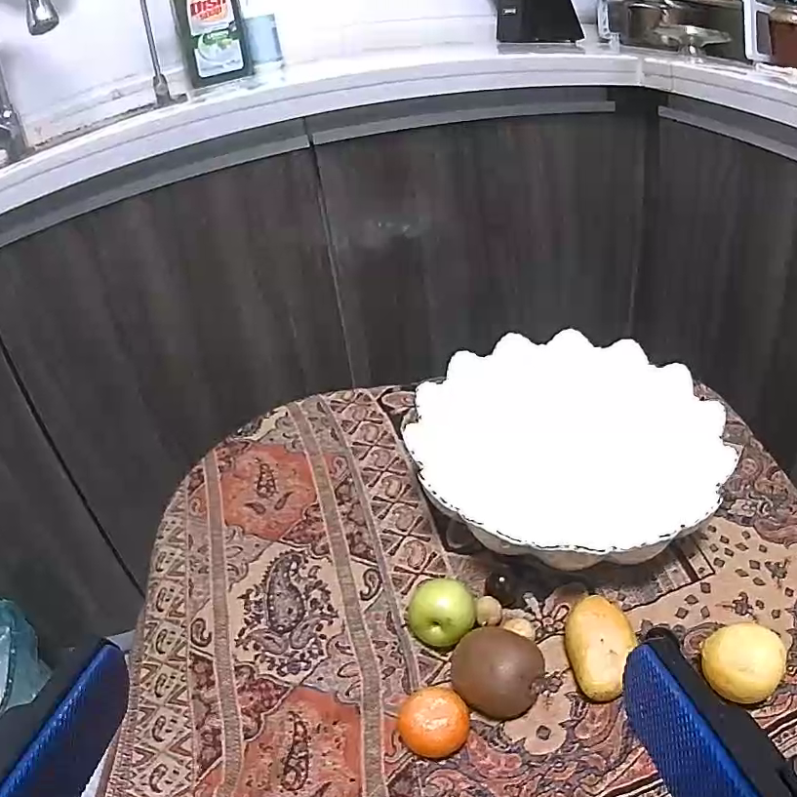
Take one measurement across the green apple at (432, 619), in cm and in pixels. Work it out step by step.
True size: about 5.1 cm
Edge pixels: (414, 638), (466, 586)
Apparent size = sqrt((466 - 414)^2 + (638 - 586)^2) = 74 px
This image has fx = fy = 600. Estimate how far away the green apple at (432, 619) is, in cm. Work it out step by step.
Distance = focal length * true size / apparent size = 600 * 5.1 / 74 = 41.4 cm
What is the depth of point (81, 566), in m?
0.809
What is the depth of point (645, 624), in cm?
40.6
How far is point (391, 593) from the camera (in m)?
0.460
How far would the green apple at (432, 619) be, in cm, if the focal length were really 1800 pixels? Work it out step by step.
Distance = focal length * true size / apparent size = 1800 * 5.1 / 74 = 124.1 cm
